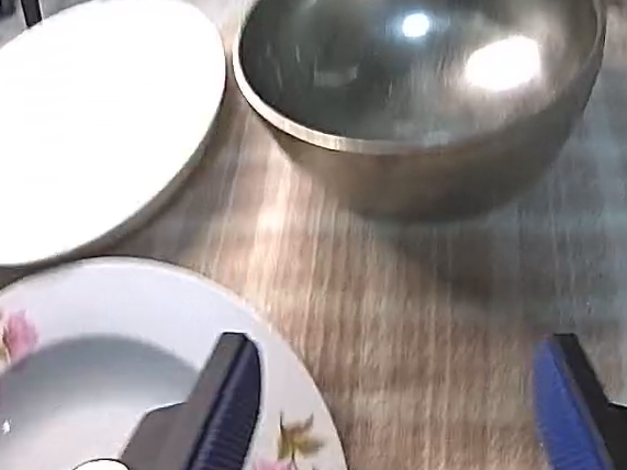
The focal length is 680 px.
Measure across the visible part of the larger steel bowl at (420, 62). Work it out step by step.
Real size ≈ 13.5 cm
Edges: (235, 70), (597, 70)
Size in pixels = 597 - 235 = 362 px
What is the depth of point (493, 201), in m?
0.256
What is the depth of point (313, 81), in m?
0.284
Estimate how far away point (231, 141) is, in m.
0.323
